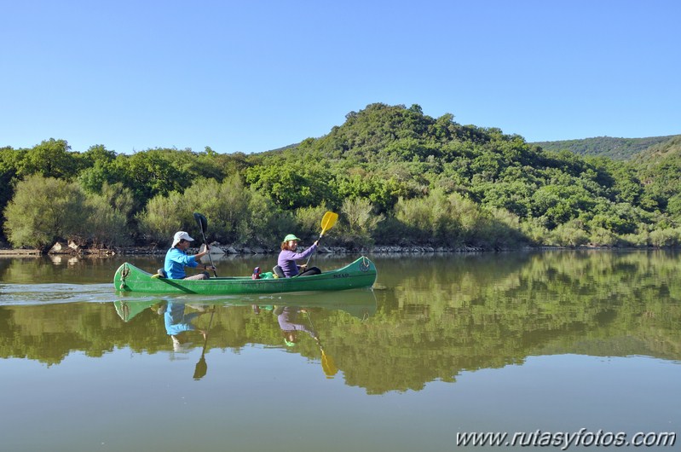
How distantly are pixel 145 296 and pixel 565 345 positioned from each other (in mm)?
9712

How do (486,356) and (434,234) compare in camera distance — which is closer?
(486,356)

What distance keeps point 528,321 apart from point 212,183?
38.9 meters

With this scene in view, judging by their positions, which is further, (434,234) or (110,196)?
(434,234)

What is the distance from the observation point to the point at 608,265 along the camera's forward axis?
34219 mm

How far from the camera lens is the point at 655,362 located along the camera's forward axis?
7.90 metres

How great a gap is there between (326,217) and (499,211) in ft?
186

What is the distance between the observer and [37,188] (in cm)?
3562

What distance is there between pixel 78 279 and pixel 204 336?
11594 mm

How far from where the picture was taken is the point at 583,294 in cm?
1641

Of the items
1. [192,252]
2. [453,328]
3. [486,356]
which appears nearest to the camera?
[486,356]

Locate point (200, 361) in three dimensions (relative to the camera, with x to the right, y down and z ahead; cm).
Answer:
(-186, 179, 765)

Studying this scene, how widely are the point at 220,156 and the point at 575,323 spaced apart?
53.1m

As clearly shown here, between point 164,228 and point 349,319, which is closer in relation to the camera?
point 349,319

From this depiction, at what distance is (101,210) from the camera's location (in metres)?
38.0

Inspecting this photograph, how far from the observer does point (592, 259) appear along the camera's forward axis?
44.1 m

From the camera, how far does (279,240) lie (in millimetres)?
47062

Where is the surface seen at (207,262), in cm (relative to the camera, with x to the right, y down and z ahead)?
(-664, 181, 2881)

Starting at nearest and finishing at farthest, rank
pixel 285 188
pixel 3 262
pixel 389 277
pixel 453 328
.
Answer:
1. pixel 453 328
2. pixel 389 277
3. pixel 3 262
4. pixel 285 188

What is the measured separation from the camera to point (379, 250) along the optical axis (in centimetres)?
5500

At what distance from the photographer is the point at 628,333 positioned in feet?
32.6

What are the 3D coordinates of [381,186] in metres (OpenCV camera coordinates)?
(4.45, -4.31, 62.69)

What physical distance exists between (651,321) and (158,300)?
10743 mm
